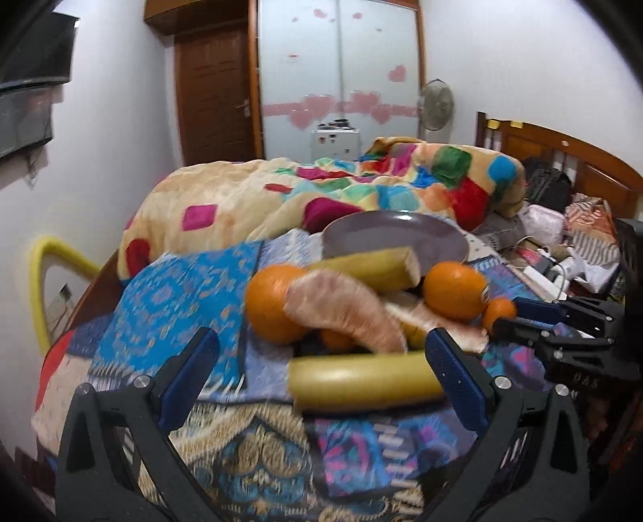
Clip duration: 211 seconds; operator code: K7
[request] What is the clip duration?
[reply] 211 seconds
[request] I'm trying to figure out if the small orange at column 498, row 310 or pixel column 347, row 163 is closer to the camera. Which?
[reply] The small orange at column 498, row 310, it seems.
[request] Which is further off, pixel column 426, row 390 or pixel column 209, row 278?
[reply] The farther one is pixel column 209, row 278.
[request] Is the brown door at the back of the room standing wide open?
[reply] No, it's closed
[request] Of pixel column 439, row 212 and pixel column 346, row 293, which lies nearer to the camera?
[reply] Closer: pixel column 346, row 293
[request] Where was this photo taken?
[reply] It was taken in a bedroom, over a bed covered with patterned cloths and blankets.
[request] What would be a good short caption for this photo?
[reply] Gripper over fruit on a colourful bed
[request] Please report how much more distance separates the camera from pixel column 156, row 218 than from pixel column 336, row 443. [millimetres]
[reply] About 449 mm further away.
